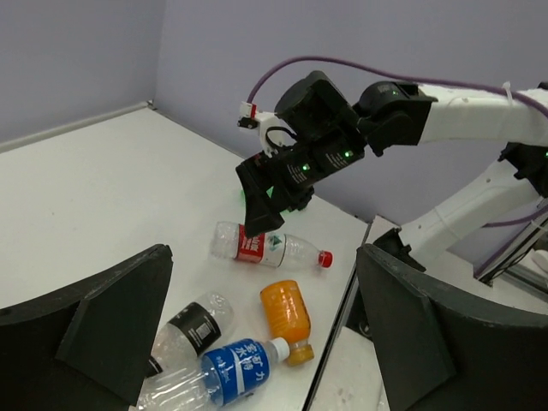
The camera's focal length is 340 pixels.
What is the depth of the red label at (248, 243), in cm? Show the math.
Real span ≈ 4.5 cm
Edges: (238, 242), (263, 245)
Span in the image = sqrt((263 - 238)^2 + (245 - 242)^2) = 25 px
Distance = focal length * real span / span in the image = 340 * 4.5 / 25 = 61.2 cm
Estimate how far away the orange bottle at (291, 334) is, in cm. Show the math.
Real span ≈ 11.6 cm
Edges: (277, 283), (300, 363)
Span in the image = sqrt((300 - 277)^2 + (363 - 283)^2) = 83 px
Distance = focal length * real span / span in the image = 340 * 11.6 / 83 = 47.5 cm
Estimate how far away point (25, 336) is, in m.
0.063
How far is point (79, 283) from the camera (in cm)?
9.7
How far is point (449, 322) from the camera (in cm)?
6.8
